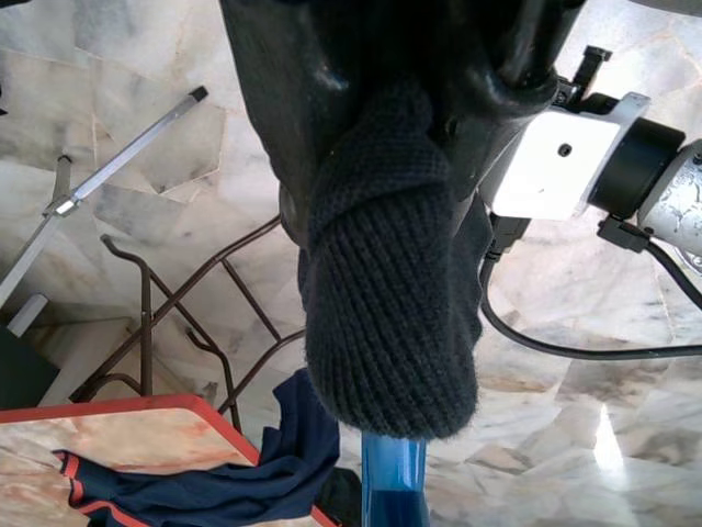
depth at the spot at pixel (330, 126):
2.5 inches
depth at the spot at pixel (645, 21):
30.2 inches
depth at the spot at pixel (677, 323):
47.5 inches
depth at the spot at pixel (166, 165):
40.6 inches
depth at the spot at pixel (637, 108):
7.8 inches
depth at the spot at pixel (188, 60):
34.2 inches
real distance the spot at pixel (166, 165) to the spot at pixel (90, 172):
7.9 inches
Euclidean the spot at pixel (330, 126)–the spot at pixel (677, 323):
57.6 inches
